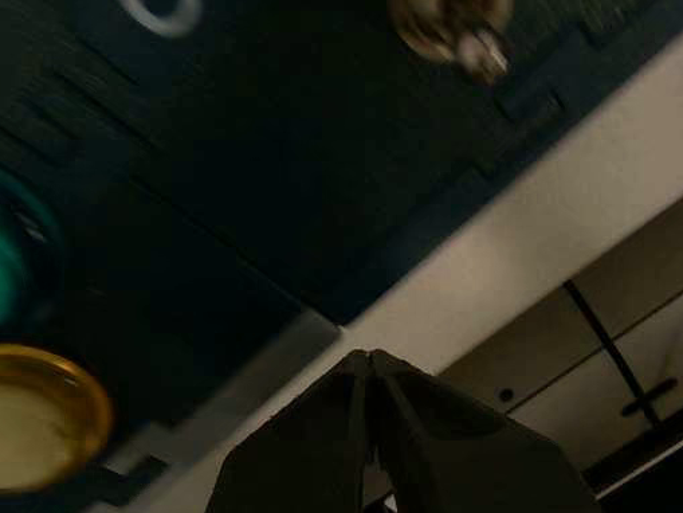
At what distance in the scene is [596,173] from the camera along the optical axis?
21.0cm

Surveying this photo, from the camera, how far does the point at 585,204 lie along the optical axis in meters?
0.22

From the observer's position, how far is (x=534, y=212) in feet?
0.70

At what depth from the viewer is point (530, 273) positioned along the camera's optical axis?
0.23 m

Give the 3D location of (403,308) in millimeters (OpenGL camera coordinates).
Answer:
(24, -20, -225)

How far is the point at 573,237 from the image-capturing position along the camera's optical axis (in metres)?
0.22

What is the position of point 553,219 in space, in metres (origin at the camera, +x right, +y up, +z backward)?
(0.079, 0.014, -0.217)

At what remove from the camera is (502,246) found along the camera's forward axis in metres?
0.22

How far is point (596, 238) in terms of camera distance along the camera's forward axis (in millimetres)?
225

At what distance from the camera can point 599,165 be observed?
0.21 metres

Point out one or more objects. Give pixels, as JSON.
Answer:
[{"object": "metal toggle switch", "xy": [455, 8]}]
